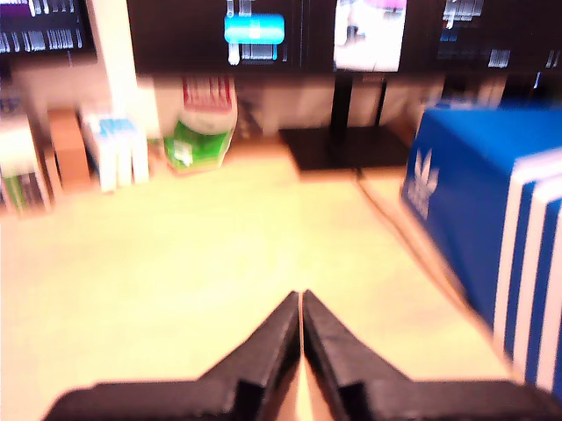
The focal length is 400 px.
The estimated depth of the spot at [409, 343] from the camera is 11.2 inches.
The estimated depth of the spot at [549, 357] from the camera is 9.3 inches.
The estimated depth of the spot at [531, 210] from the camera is 9.8 inches.
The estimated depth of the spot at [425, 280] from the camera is 13.6 inches.
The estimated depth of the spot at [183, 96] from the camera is 22.2 inches.
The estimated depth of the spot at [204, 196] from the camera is 18.1 inches.
